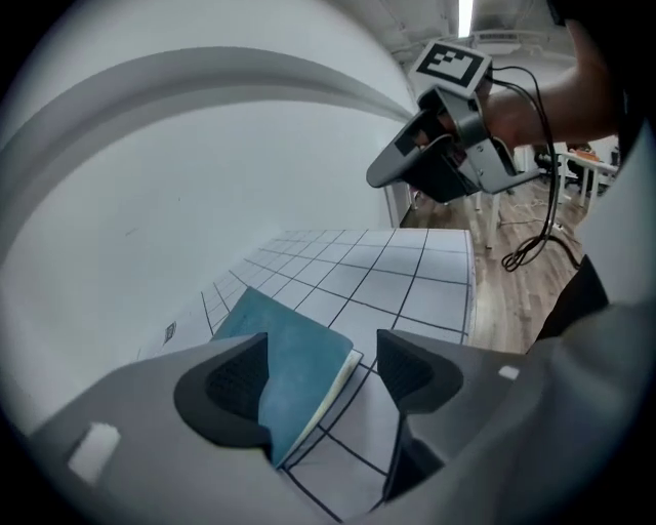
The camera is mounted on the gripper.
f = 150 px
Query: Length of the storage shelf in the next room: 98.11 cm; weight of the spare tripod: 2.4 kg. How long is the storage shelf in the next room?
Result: 98.11 cm
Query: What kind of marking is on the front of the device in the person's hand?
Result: A black and white square marker
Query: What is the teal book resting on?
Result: The teal book is on a white surface with a dark grid of lines.
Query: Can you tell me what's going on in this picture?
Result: A gripper camera looks down at a teal book on a white tiled surface while a person holds another handheld gripper nearby.
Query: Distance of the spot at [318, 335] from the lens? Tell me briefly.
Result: The spot at [318, 335] appears at a camera distance of 13.5 cm.
